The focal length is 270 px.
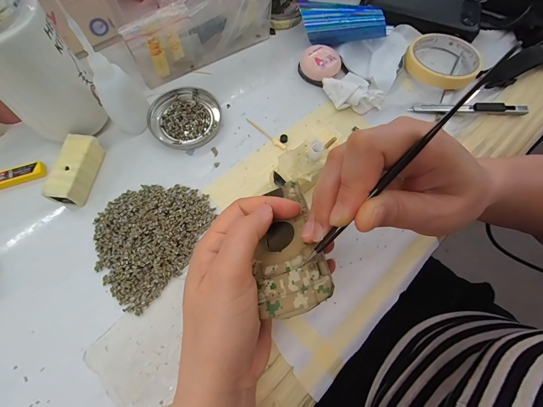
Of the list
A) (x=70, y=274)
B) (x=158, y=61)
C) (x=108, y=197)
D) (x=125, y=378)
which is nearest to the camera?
(x=125, y=378)

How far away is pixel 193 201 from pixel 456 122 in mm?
318

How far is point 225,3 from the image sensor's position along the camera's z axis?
0.291m

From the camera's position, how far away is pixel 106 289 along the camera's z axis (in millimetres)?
233

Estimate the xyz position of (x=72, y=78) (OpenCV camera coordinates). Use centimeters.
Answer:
(-18.2, -11.4, 24.4)

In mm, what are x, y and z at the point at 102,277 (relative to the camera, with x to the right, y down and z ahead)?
(-149, 66, 236)

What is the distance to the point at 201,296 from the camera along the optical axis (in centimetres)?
14.5

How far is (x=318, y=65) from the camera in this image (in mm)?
315

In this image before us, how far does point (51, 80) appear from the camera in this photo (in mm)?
234

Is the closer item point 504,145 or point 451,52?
point 504,145

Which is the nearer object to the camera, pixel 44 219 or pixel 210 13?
pixel 44 219

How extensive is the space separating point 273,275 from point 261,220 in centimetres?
3.4

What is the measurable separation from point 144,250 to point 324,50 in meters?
0.301

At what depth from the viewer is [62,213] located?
0.258m

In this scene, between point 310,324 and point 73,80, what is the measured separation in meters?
0.306

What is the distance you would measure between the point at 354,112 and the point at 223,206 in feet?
0.626

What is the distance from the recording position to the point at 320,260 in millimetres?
157

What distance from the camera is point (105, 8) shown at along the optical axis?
30.9cm

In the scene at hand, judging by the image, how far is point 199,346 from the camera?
0.139m

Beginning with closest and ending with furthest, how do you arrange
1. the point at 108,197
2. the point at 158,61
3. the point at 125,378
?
the point at 125,378, the point at 108,197, the point at 158,61

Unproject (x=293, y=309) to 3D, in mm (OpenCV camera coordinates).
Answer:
(12, 59, 148)

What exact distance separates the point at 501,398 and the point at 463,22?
1.361ft

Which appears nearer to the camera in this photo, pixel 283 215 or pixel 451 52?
pixel 283 215
